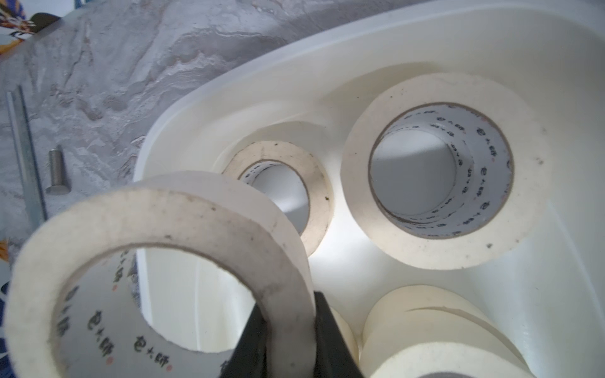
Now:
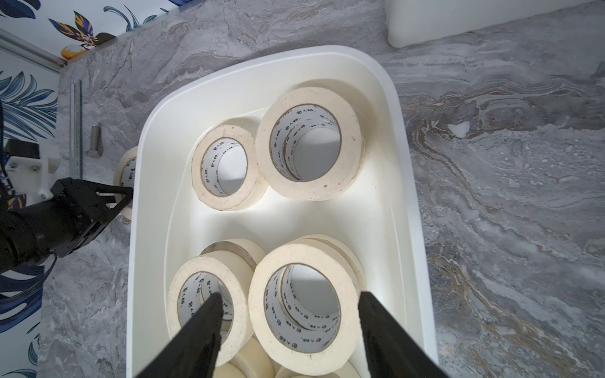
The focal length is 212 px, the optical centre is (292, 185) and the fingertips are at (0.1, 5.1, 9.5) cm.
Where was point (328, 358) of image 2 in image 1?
out of view
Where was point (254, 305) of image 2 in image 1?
out of view
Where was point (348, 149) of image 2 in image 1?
[530, 180]
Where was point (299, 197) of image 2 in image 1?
[438, 265]
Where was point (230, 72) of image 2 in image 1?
[284, 58]
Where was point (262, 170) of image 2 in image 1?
[357, 218]
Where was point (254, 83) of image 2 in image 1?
[318, 72]
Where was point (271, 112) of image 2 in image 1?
[365, 122]
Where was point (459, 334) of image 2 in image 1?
out of view
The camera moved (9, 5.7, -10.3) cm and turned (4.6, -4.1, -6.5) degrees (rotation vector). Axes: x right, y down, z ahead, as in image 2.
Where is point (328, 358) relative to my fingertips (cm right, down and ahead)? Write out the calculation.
Same point in image 1: out of view, so can't triangulate
Estimated depth ≈ 20.0 cm
Right of the camera ≈ 3.4 cm
Down from the camera ≈ 15.3 cm
Offset = (right, down, depth) − fingertips = (3.4, 15.3, 20.0) − (0.1, 5.1, 9.5) = (3.3, 10.2, 10.5) cm
Between the fingers? no
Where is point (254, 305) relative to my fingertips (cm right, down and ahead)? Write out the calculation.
Same point in image 1: out of view, so can't triangulate
Estimated depth ≈ 23.1 cm
Right of the camera ≈ -4.2 cm
Down from the camera ≈ 12.3 cm
Offset = (right, down, depth) − fingertips = (-4.2, 12.3, 23.1) − (0.1, 5.1, 9.5) = (-4.3, 7.2, 13.6) cm
Between the fingers? no
